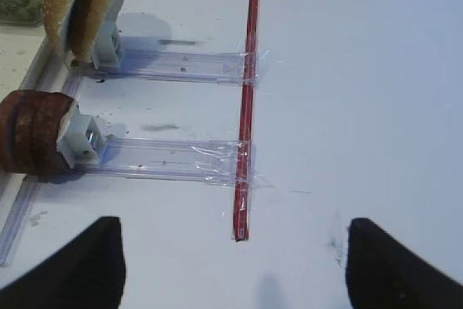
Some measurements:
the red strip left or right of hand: right
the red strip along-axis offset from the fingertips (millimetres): 258
